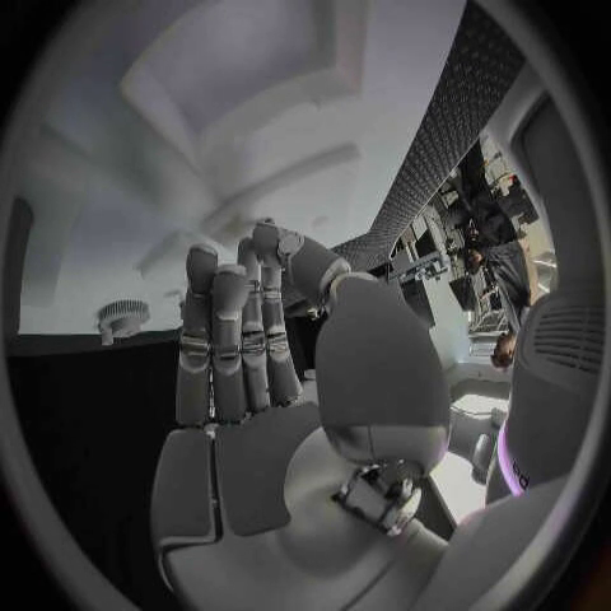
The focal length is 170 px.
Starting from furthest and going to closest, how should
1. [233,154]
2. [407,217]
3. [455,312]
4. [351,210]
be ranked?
[455,312] > [407,217] > [351,210] > [233,154]

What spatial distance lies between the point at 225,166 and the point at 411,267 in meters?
1.34

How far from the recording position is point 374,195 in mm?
149

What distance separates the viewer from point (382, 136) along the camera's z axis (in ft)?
0.27

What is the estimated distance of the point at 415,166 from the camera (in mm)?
129

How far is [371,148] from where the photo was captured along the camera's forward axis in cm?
9.1

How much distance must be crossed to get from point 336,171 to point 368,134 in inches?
1.18

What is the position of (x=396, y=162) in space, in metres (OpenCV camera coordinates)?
(0.078, -0.094, 0.109)

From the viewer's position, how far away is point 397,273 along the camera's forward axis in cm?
110.5

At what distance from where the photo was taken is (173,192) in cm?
6.9

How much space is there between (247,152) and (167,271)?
0.11 meters

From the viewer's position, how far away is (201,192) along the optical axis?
0.08 m

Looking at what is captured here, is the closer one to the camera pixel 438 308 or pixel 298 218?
pixel 298 218

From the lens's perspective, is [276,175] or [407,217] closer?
[276,175]

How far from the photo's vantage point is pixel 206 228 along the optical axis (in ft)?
0.35

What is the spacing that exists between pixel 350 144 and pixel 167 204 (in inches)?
4.38

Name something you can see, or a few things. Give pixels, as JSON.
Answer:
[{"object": "gear", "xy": [122, 317]}]

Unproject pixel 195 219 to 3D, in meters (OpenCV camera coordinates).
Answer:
(-0.069, -0.045, 0.094)
